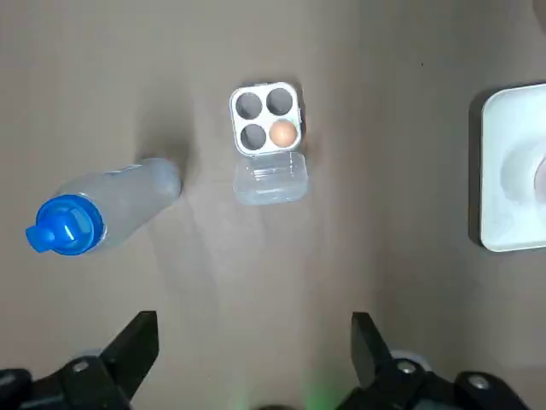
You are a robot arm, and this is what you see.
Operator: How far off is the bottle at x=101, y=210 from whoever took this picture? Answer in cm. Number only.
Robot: 34.1
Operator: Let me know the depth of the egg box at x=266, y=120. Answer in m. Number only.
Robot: 0.504
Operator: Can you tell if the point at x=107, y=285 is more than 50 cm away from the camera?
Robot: Yes.
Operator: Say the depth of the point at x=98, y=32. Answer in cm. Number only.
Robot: 50.8
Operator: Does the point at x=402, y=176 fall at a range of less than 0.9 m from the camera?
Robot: Yes.
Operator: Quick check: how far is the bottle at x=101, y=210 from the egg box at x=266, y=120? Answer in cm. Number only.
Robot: 27.1
